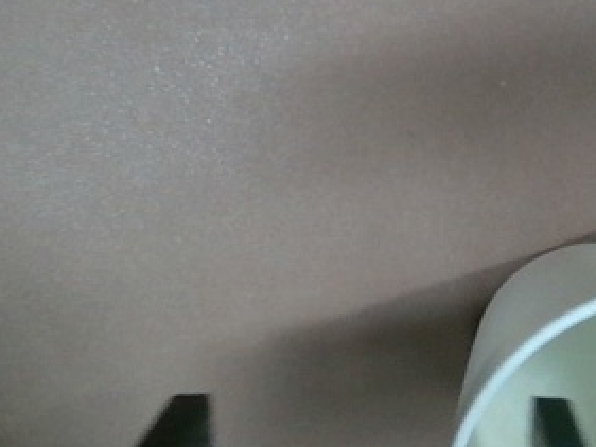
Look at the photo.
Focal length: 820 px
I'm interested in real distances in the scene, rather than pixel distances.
Give me the direct distance from the spot at pixel (145, 356) to the spot at pixel (71, 248).
Answer: approx. 3.3 cm
Give me the direct distance from the spot at pixel (5, 280) to the spot at pixel (302, 346).
Answer: approx. 7.6 cm
Give me the direct distance from the spot at pixel (561, 132) to the spot at pixel (94, 7).
Answer: approx. 11.7 cm
Looking at this photo, what's the depth of the spot at pixel (561, 132)?
Answer: approx. 19.1 cm
Quick one: depth of the spot at pixel (145, 356)?
Answer: approx. 21.7 cm
Tell me how far into the scene the spot at pixel (306, 134) sits, measured from the camera.
Answer: approx. 20.1 cm
